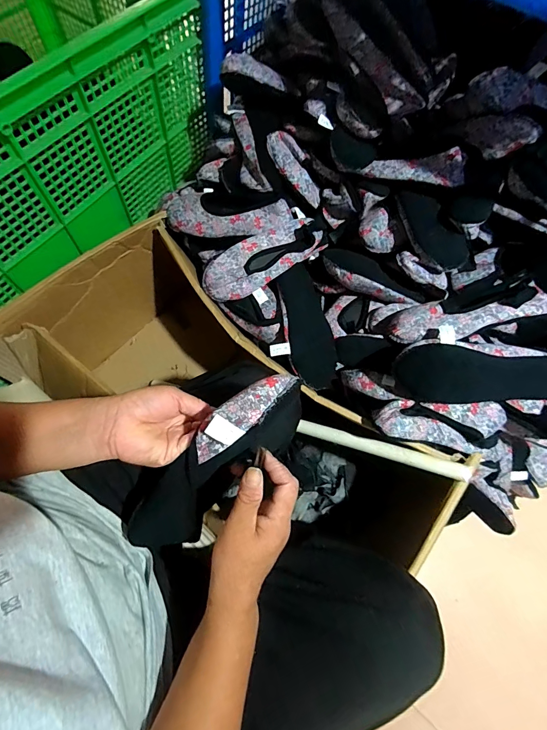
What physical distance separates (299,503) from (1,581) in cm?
59.1

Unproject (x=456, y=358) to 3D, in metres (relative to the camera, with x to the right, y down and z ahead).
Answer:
(0.271, -0.011, 0.556)

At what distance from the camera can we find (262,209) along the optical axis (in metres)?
0.685

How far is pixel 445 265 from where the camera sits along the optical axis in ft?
2.098

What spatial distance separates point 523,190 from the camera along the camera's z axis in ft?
2.149

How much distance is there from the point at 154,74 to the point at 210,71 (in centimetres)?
14.3

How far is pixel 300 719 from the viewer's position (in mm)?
369

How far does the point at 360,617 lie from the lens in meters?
0.390

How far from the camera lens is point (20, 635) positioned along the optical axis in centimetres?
23.1

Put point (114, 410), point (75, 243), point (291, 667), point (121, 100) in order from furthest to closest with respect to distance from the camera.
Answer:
point (75, 243) → point (121, 100) → point (291, 667) → point (114, 410)

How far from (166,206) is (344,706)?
31.77 inches

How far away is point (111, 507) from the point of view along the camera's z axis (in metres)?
0.407

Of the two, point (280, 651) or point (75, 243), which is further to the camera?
point (75, 243)

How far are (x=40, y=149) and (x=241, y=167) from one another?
1.150ft

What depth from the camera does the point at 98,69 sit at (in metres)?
0.535

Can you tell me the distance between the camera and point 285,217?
70.3 centimetres

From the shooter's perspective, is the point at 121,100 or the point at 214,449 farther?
the point at 121,100

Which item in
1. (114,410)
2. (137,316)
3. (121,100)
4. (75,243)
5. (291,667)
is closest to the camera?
(114,410)

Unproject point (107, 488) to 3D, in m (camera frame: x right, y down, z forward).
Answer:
(-0.198, 0.144, 0.414)

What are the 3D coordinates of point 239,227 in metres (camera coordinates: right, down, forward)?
(-0.072, -0.275, 0.694)

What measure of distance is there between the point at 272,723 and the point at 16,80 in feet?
2.694

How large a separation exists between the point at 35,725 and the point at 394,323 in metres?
0.614
